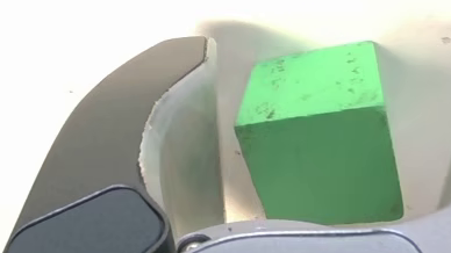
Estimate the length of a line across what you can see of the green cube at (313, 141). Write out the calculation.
True span ≈ 3.8 cm
Edges: (243, 154), (388, 128)
Span in the image = sqrt((388 - 243)^2 + (154 - 128)^2) = 147 px
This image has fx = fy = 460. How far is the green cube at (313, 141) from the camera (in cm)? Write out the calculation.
Depth = focal length * true span / span in the image = 460 * 3.8 / 147 = 11.9 cm
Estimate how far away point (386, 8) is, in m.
0.14
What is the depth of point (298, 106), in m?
0.12
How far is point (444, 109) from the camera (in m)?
0.15
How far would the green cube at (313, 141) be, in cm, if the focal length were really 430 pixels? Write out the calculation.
Depth = focal length * true span / span in the image = 430 * 3.8 / 147 = 11.1 cm
